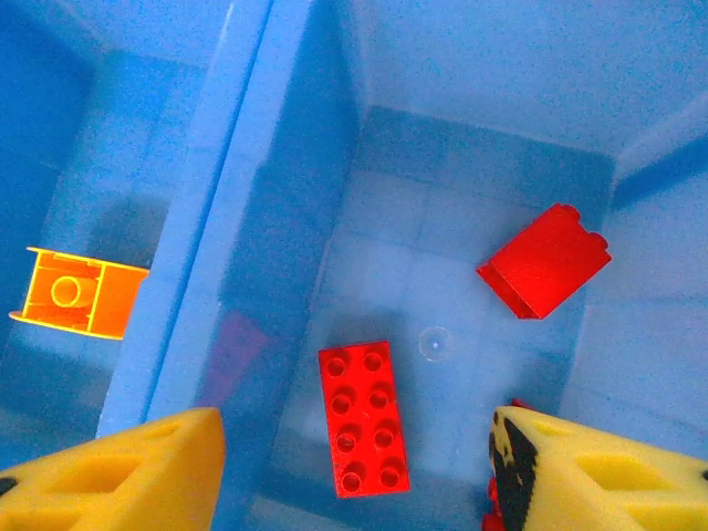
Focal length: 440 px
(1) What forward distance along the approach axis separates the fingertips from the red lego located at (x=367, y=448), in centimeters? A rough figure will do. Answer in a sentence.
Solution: Depth-wise, along the approach, the red lego located at (x=367, y=448) lies in front of the fingers by 6 centimeters.
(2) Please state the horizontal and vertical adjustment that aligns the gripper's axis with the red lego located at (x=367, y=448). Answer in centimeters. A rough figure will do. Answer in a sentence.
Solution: The in-plane displacement from the gripper axis to the red lego located at (x=367, y=448) amounts to 1 centimeter right and 8 centimeters down.
